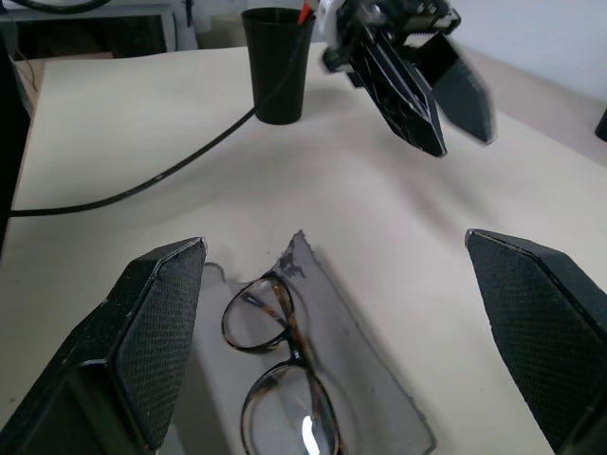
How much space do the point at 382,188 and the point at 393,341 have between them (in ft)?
0.558

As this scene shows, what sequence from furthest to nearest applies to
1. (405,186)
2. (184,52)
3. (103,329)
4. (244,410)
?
1. (184,52)
2. (405,186)
3. (244,410)
4. (103,329)

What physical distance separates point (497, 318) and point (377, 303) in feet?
0.566

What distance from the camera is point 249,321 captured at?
0.245 metres

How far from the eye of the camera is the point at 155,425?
0.219 feet

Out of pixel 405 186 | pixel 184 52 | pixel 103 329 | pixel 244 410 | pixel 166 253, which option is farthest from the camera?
pixel 184 52

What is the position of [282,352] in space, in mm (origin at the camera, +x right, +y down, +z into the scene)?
(-11, 75, 230)

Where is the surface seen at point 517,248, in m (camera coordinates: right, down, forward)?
(0.046, 0.004, 0.080)

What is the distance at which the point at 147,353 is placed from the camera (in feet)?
0.214

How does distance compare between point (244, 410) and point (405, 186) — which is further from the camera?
point (405, 186)

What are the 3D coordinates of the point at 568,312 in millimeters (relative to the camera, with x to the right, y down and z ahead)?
(45, 14, 63)

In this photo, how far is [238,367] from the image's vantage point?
222 millimetres

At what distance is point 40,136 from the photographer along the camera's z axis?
16.82 inches

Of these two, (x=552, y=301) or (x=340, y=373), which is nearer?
(x=552, y=301)

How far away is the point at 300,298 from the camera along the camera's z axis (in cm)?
25.9

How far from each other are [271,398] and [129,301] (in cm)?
16.7

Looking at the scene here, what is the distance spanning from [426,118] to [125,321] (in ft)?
0.634

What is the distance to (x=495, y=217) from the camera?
333mm

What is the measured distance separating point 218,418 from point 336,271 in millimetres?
126

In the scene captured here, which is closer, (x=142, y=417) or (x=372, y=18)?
(x=142, y=417)

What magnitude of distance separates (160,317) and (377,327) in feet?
0.637

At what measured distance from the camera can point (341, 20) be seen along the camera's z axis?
9.40 inches

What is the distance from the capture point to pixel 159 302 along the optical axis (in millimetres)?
71
